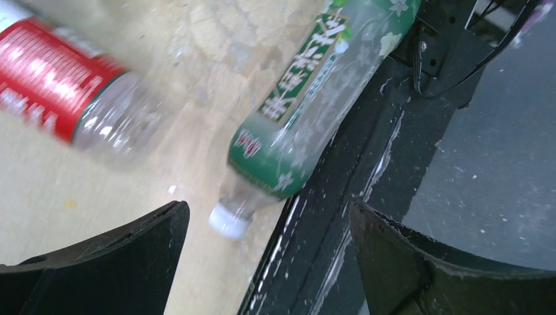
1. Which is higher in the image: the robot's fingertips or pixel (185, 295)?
the robot's fingertips
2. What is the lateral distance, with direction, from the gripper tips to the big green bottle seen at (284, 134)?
right by 0.4 in
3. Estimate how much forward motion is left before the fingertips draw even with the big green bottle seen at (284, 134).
roughly 2.1 in
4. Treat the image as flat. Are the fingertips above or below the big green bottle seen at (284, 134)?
below
